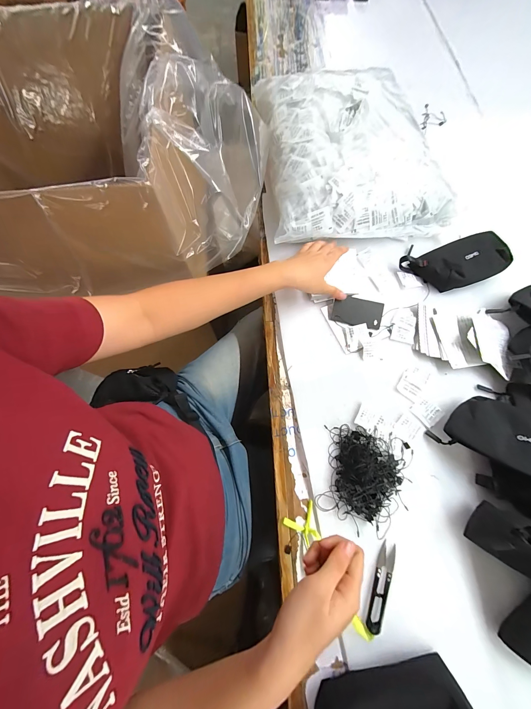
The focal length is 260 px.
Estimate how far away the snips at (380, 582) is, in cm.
35.4
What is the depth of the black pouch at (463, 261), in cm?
51.2
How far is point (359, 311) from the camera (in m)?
0.486
